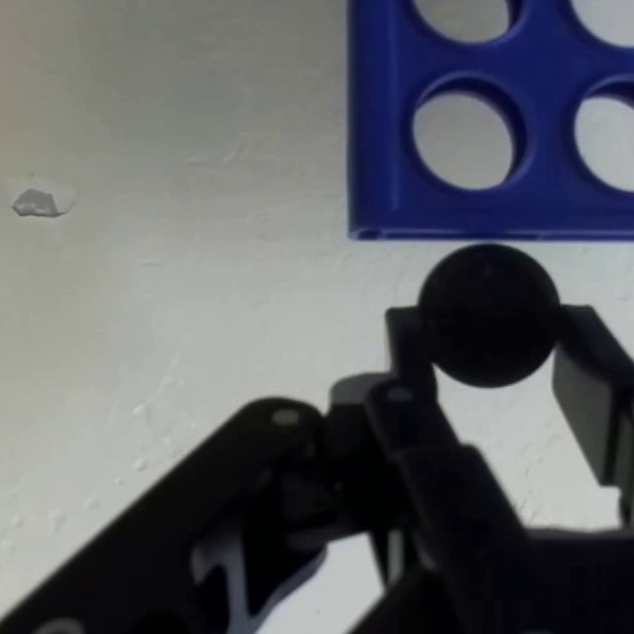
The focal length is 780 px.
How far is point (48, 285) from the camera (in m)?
0.232
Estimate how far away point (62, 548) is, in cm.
22.7
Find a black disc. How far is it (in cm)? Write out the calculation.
Pixel: (487, 311)
Endpoints: (477, 245), (503, 386)
Apparent span = √((503 − 477)² + (386 − 245)²) = 143 px
Real span ≈ 3.1 cm
Distance = focal length × real span / apparent span = 780 × 3.1 / 143 = 16.9 cm
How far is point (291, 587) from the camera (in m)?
0.118
